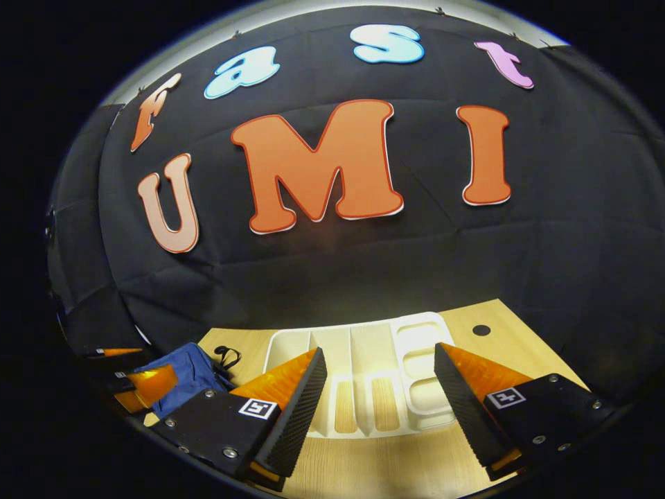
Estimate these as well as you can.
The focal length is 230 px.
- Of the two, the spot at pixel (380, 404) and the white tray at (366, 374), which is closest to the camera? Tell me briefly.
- Closer: the spot at pixel (380, 404)
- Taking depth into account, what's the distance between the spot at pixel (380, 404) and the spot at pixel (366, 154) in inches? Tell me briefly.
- Around 23.9 inches, point to point.
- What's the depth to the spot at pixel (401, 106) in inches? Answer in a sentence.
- It's roughly 14.9 inches from the lens.
